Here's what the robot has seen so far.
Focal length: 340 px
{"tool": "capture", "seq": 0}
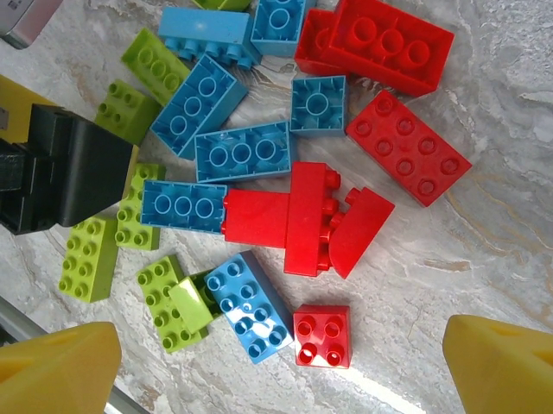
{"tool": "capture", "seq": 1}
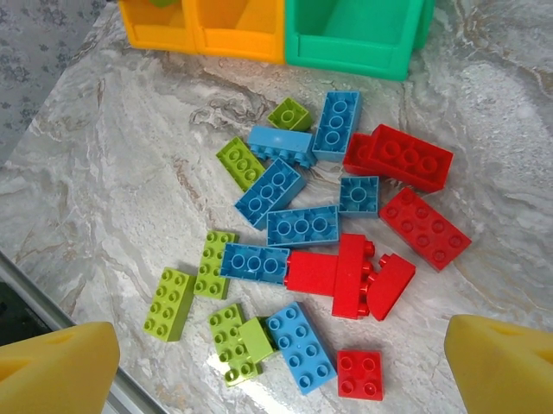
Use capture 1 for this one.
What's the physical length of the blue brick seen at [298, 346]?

Taking its longest dimension, the blue brick seen at [298, 346] measures about 63 mm.

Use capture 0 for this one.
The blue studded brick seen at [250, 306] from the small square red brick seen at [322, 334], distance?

Going straight from the blue studded brick seen at [250, 306] to the small square red brick seen at [322, 334] covers 46 mm.

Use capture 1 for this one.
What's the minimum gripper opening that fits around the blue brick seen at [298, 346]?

The blue brick seen at [298, 346] is roughly 31 mm across.

